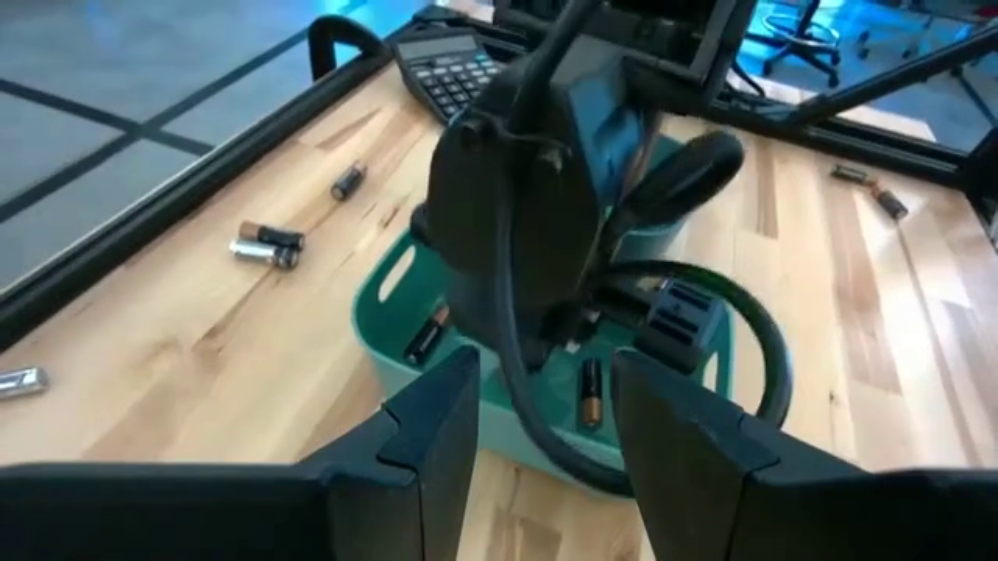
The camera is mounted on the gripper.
* **planar fingertip move to the silver-and-black battery at (22, 382):** Left: 289 mm, down: 96 mm
* **the silver-and-black battery at (22, 382) axial distance ahead of gripper:** 155 mm
